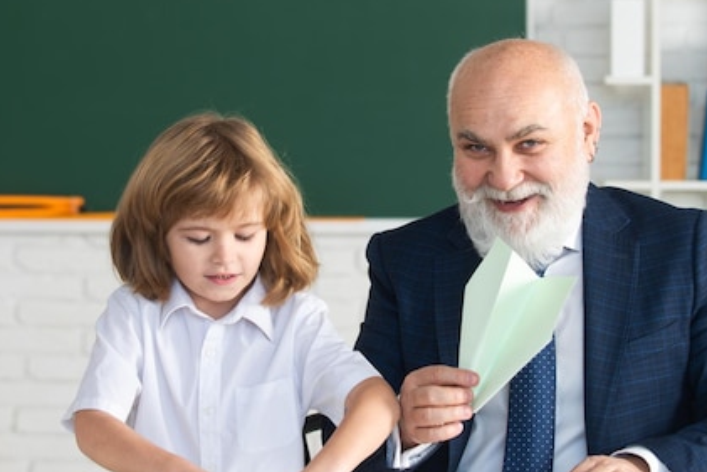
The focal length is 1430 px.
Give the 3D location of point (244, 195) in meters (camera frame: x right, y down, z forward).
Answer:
(-0.14, -0.05, 1.82)

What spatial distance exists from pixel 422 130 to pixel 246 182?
6.70ft

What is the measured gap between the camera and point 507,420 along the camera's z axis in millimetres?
2013

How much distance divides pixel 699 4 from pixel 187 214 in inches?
96.3

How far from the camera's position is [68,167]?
3.84m

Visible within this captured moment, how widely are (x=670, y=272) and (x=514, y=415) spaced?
0.31m

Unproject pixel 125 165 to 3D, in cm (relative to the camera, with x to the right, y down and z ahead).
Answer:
(-62, -19, 384)

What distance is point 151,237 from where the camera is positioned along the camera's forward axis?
188 centimetres

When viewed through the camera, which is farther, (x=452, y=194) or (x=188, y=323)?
(x=452, y=194)

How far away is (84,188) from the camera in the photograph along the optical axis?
12.6 ft

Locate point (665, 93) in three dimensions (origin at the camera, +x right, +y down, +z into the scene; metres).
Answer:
(0.82, -0.38, 3.77)

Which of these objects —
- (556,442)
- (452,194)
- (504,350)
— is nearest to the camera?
(504,350)

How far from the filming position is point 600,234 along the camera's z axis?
211 centimetres

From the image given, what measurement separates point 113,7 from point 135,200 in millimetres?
2081

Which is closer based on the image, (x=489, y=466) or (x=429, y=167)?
(x=489, y=466)

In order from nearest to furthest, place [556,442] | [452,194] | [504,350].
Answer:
[504,350], [556,442], [452,194]

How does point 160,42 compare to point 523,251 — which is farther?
point 160,42

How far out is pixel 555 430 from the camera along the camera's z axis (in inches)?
79.8

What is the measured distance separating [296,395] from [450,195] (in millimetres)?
1968

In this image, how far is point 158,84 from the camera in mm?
3840

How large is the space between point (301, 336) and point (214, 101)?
202 cm

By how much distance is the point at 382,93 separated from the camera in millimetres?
3838

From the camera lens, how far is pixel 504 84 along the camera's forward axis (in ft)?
6.81
